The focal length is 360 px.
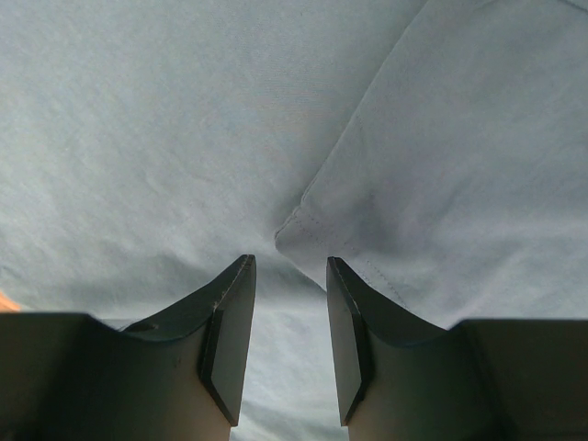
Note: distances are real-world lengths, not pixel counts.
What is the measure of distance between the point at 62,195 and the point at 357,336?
16.3cm

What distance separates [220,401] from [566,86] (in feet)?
0.479

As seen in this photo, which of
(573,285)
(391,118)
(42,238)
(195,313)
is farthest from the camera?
(42,238)

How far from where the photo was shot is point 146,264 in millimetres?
189

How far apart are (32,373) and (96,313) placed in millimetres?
212

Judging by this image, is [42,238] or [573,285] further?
[42,238]

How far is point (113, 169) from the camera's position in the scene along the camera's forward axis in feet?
0.531

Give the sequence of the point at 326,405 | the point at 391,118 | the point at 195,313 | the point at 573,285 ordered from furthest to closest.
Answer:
the point at 326,405 > the point at 573,285 > the point at 391,118 > the point at 195,313

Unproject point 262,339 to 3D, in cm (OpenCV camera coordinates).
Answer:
(-1.9, 6.9, 20.8)

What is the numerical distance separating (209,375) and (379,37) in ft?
0.378

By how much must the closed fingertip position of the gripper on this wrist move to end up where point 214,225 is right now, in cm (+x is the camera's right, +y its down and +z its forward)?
(-3.5, -1.5, 2.1)

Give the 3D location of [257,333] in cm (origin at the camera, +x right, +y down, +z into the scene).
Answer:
(-2.2, 6.5, 20.6)

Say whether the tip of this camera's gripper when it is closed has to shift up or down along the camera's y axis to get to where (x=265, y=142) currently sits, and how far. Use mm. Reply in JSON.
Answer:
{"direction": "up", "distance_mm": 49}

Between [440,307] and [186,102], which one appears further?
[440,307]

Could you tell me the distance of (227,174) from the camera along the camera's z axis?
0.155 metres

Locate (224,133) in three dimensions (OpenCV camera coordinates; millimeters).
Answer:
(-29, -35, 146)

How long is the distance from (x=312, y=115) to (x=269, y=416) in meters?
0.209

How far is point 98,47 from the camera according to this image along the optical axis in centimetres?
13.5

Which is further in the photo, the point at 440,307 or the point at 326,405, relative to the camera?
the point at 326,405

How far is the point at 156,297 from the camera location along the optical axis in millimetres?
201

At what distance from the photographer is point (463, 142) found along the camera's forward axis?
0.136m

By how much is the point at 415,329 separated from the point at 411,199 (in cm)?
8.5

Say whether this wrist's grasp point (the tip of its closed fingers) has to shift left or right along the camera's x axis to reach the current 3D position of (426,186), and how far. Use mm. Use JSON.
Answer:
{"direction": "right", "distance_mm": 56}

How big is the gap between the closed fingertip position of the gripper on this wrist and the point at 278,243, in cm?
2.2

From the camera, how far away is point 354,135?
0.140 metres

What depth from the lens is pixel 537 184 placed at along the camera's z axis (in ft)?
0.459

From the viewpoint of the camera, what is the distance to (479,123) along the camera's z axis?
131mm
